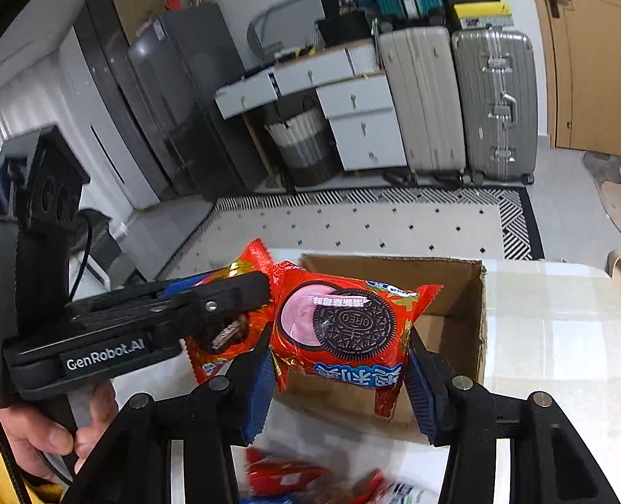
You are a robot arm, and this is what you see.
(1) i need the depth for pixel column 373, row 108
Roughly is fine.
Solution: around 1.14 m
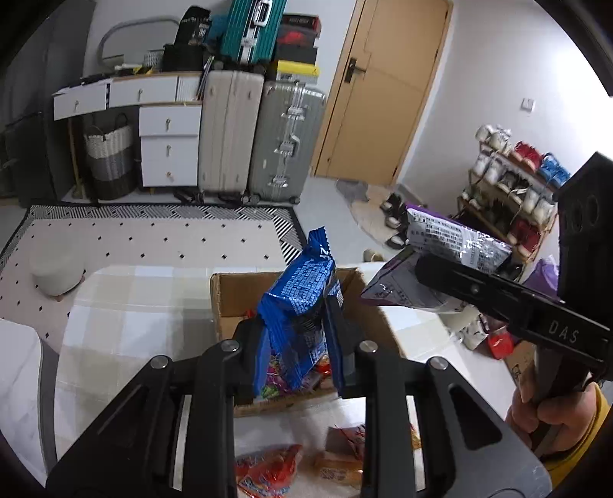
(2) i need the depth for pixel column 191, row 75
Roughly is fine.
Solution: around 1.00 m
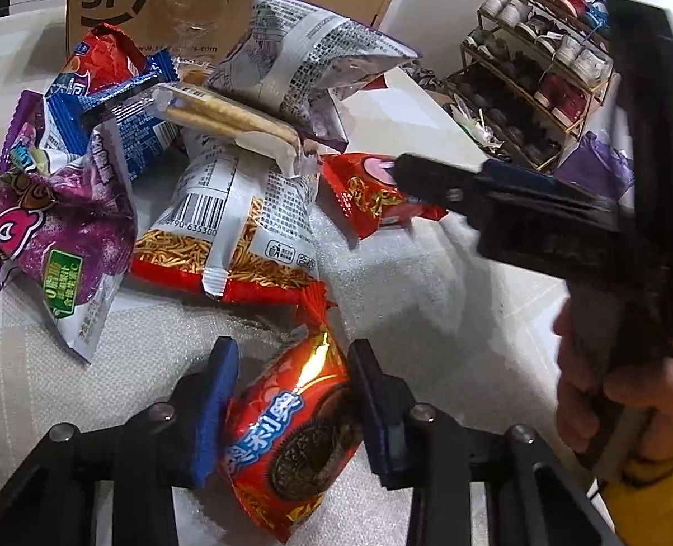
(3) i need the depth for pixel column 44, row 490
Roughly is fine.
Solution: around 0.04 m
